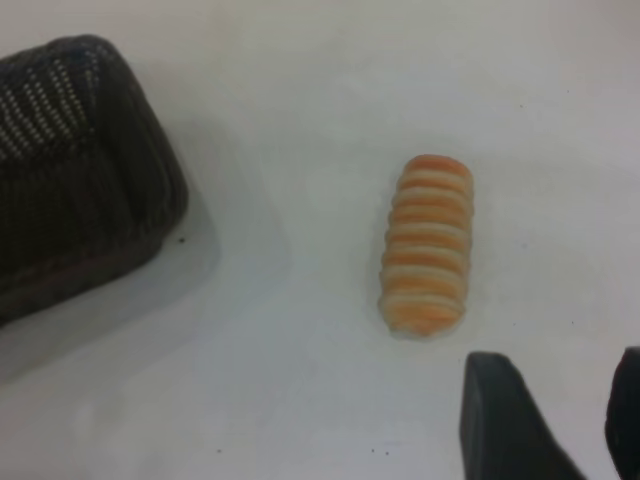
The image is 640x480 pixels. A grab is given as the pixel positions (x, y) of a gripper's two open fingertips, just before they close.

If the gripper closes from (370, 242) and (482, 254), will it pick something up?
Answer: Yes

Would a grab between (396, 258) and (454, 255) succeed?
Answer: No

